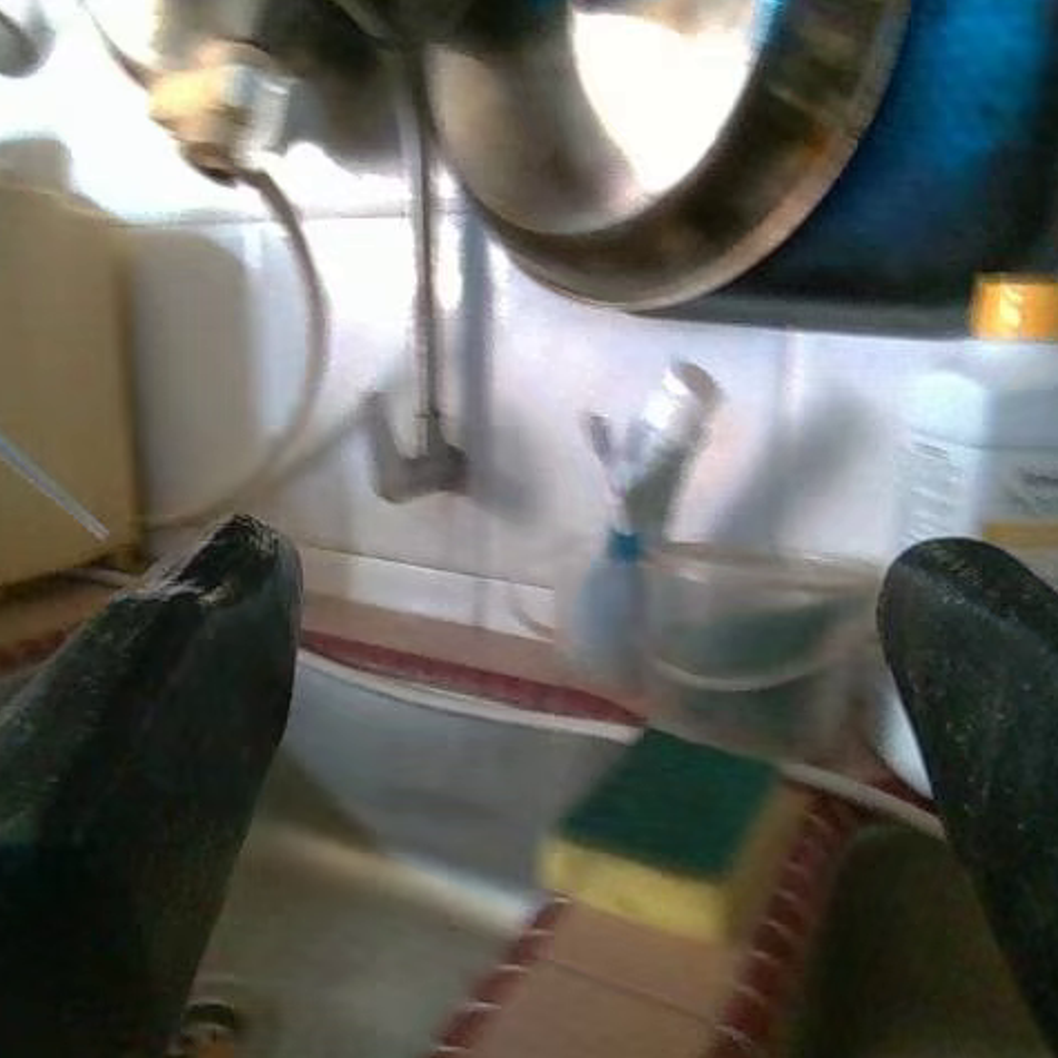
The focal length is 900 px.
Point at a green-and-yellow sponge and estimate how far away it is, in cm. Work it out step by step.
Position in the image: (676, 845)
Opposite edges: (579, 801), (778, 868)
Size in pixels = √((778 - 579)² + (868 - 801)²) = 210 px
Physical size ≈ 8.0 cm
Distance from the camera = focal length · physical size / size in pixels = 900 · 8.0 / 210 = 34.3 cm
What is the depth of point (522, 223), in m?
0.482
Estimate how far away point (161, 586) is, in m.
0.078
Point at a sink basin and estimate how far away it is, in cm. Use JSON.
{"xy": [381, 878], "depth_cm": 57.2}
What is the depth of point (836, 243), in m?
0.430
